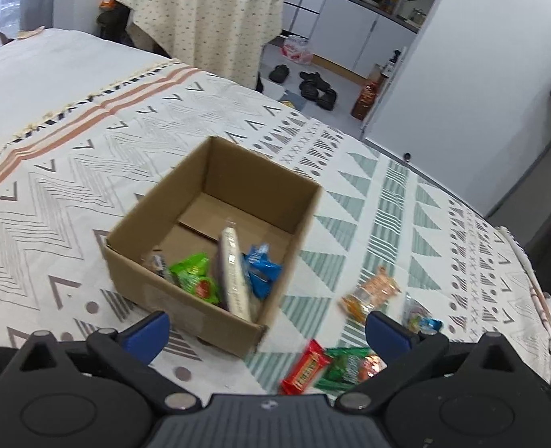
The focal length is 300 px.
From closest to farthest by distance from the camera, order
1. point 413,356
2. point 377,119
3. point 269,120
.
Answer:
point 413,356
point 269,120
point 377,119

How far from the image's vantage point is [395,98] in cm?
141.8

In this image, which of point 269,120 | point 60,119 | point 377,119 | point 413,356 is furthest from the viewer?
point 377,119

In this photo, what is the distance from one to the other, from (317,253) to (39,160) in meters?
0.47

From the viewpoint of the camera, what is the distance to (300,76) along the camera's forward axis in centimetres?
206.3

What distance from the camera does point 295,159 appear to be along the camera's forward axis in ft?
1.87

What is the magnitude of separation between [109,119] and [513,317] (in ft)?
2.98

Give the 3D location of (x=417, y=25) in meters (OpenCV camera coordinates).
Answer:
(1.348, -1.901, 2.121)

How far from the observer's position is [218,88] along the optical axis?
0.68 metres

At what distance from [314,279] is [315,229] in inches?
3.54

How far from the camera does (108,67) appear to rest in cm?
62.6

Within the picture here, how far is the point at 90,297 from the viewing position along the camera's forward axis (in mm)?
276

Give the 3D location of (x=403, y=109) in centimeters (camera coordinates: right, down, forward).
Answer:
(69.4, -62.7, 143.5)

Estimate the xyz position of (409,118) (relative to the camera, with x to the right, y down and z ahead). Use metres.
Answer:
(0.734, -0.586, 1.446)

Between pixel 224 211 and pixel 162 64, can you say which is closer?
pixel 224 211

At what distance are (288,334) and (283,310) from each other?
29mm

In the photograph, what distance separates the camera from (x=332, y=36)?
7.600 feet

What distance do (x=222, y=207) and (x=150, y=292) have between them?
196 mm

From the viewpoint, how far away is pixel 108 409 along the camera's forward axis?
4.8 cm

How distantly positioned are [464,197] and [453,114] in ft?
1.74

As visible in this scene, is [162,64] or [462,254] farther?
[162,64]

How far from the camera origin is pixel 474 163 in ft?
4.61

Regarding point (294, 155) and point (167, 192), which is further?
point (294, 155)
